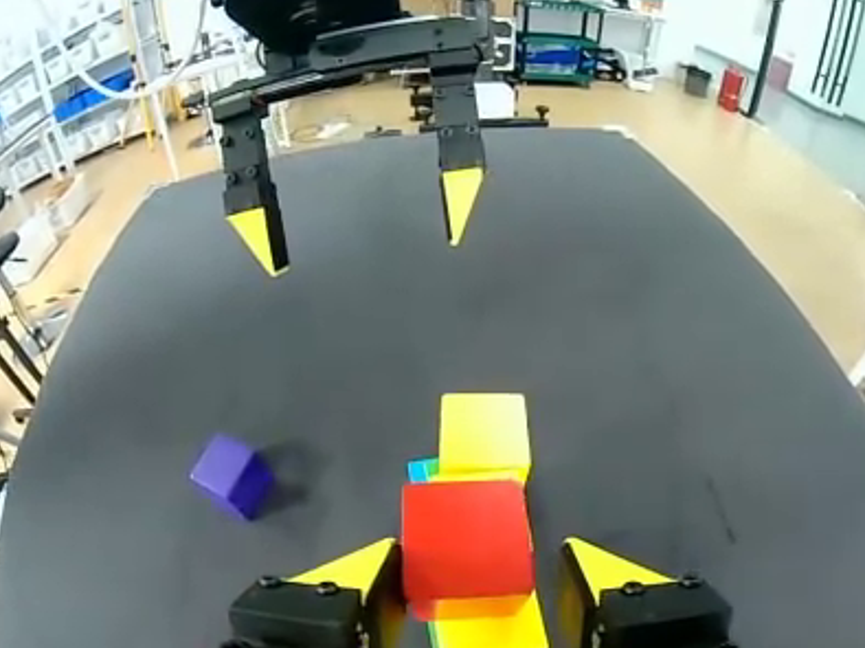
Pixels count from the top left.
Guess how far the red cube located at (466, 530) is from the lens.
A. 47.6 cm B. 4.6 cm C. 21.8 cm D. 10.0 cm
D
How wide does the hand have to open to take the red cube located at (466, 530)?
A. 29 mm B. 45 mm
A
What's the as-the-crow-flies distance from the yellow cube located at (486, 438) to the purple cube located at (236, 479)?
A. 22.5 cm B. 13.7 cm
B
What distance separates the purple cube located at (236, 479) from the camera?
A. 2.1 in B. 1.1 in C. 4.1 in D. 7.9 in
D
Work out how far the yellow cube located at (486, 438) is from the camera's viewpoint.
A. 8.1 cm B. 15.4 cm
B
